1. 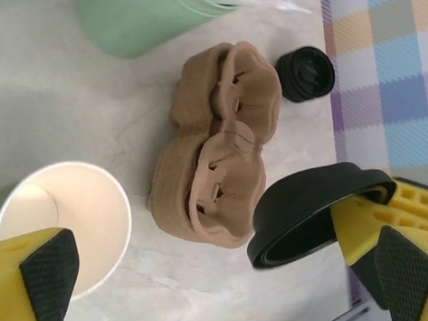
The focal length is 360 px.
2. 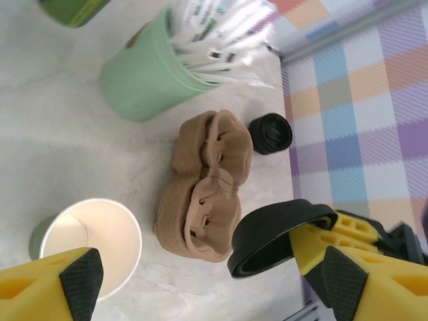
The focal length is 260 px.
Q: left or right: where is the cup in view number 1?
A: left
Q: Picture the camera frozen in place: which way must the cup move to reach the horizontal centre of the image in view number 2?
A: right
